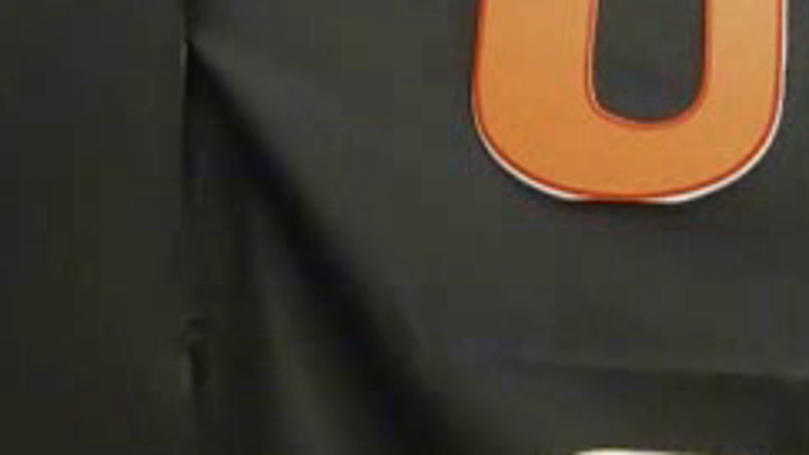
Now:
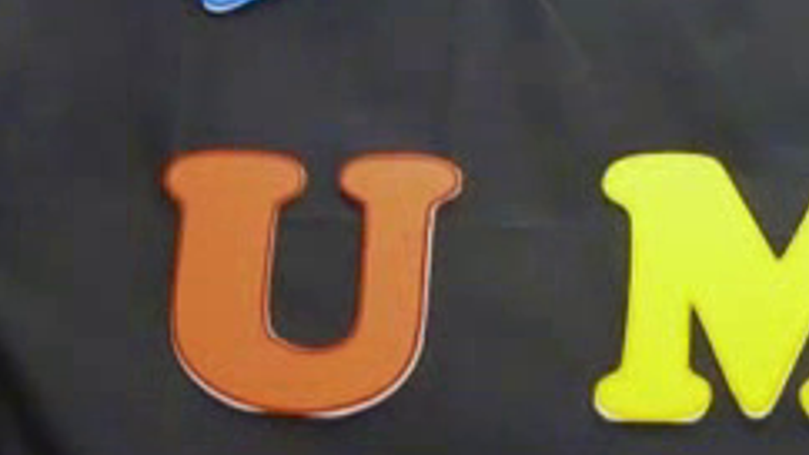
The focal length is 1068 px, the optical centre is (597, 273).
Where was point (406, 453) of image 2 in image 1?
[756, 246]
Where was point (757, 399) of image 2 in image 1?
out of view
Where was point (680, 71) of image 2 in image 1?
out of view
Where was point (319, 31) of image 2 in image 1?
out of view
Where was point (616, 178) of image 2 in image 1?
out of view
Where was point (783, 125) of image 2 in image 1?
out of view
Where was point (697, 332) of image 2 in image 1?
out of view
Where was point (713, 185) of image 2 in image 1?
out of view
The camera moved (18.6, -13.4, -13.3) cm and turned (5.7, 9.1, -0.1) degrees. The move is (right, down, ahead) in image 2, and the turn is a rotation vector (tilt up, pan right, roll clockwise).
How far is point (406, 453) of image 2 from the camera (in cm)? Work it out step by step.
Match in image 1: (756, 246)
Lens distortion: too large to triangulate
Depth by eye ≈ 101.7 cm
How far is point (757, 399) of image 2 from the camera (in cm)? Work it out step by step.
Match in image 1: out of view, so can't triangulate
Depth by eye ≈ 100.3 cm
